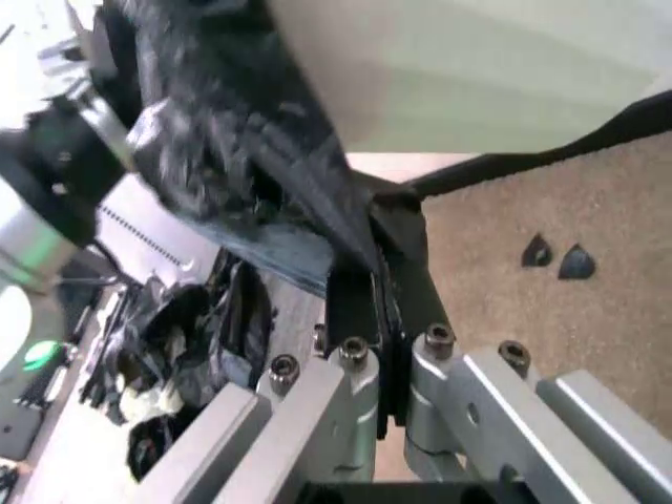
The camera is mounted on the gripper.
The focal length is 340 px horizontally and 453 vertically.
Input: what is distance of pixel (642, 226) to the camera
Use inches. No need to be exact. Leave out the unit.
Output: 18
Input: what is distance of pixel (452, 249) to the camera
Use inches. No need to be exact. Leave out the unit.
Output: 26
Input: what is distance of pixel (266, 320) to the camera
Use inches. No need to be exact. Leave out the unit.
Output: 37
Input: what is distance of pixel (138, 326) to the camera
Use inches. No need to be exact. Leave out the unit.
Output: 40
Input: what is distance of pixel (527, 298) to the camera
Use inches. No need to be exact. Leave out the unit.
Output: 21
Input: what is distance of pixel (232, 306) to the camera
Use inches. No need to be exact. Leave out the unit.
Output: 35
